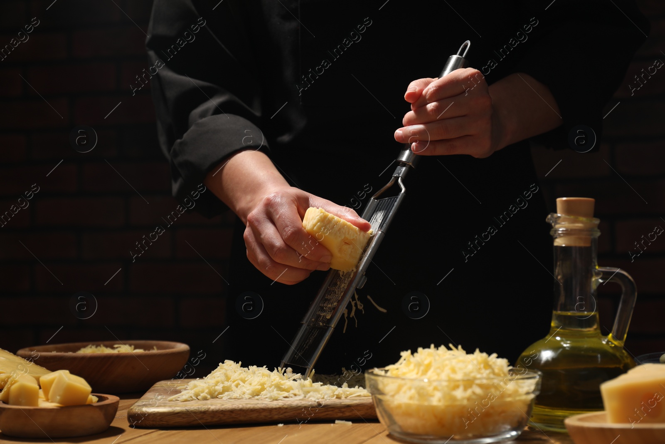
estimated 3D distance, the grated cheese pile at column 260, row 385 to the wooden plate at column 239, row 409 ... 55 millimeters
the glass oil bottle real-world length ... 207 millimeters
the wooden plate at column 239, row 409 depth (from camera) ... 925 millimeters
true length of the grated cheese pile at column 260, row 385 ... 191 millimeters
